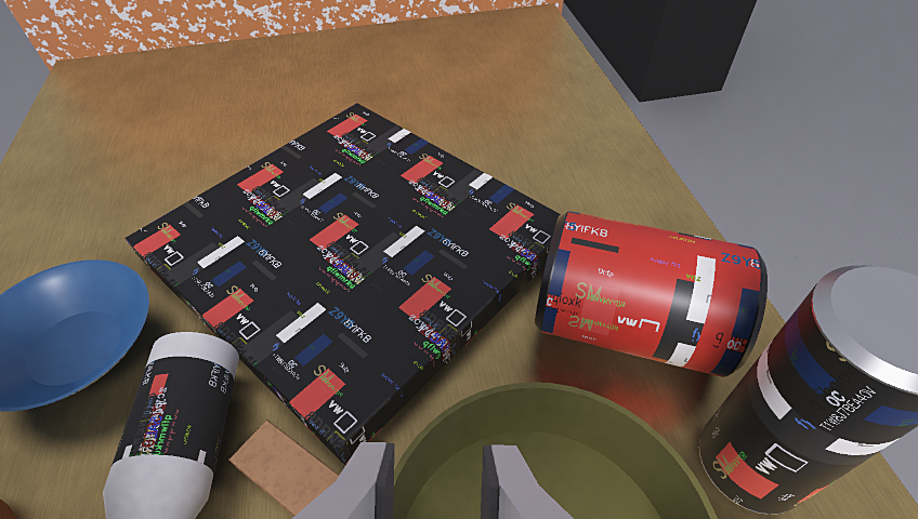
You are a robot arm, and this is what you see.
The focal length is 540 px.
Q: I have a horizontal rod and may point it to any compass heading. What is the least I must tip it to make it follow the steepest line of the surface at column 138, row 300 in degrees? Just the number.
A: 44
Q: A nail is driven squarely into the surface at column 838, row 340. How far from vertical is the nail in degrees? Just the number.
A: 46
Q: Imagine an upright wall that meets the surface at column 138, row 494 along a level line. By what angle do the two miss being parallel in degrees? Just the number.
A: 66
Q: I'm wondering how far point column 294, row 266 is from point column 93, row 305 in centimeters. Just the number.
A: 13.2
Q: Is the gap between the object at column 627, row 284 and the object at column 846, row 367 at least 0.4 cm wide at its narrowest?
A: yep
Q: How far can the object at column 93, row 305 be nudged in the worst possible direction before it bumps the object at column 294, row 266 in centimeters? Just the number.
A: 1.2
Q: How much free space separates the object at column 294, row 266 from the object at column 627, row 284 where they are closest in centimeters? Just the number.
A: 0.6
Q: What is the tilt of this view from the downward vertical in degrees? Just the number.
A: 41
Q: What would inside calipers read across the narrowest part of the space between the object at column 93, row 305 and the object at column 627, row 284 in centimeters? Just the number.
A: 22.8
